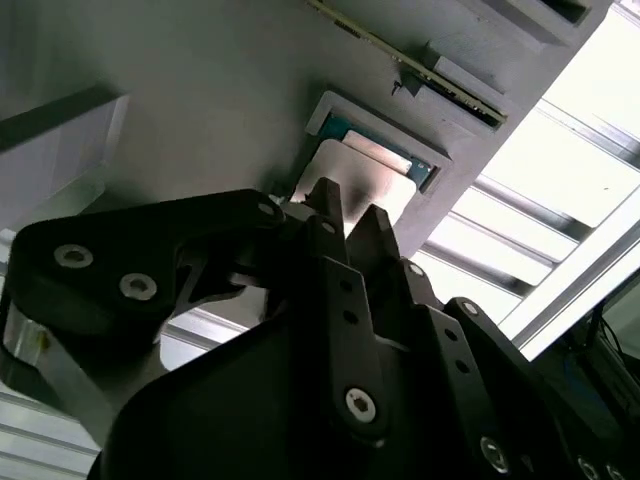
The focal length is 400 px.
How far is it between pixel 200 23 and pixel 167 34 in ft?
0.04

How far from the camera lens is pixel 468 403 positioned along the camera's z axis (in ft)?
0.24

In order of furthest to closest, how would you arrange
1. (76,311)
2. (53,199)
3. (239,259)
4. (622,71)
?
(53,199) > (622,71) > (239,259) > (76,311)

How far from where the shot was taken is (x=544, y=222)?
0.19 meters

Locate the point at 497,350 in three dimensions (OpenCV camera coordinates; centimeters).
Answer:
(4.7, 3.0, 10.3)

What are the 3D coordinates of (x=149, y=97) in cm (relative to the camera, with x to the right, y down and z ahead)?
(-6.7, -5.6, 15.7)

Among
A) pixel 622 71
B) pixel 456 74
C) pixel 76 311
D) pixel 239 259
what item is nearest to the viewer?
pixel 76 311

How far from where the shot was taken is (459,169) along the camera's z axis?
6.53 inches

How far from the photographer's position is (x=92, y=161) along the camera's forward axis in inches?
6.20

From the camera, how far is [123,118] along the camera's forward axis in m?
0.16

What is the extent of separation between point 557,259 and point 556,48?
4.08 inches

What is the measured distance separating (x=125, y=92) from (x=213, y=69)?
0.123 ft

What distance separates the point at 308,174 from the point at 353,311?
3.25 inches

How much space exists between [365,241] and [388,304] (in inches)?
1.35

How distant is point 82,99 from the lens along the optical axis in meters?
0.14

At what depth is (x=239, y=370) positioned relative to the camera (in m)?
0.07

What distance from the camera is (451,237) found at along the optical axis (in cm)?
19.3

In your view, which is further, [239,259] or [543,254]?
[543,254]

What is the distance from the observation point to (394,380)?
0.266ft

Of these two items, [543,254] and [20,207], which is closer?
[20,207]

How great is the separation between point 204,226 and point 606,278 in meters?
0.21

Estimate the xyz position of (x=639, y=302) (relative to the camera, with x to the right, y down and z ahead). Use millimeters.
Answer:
(891, 183, 1087)
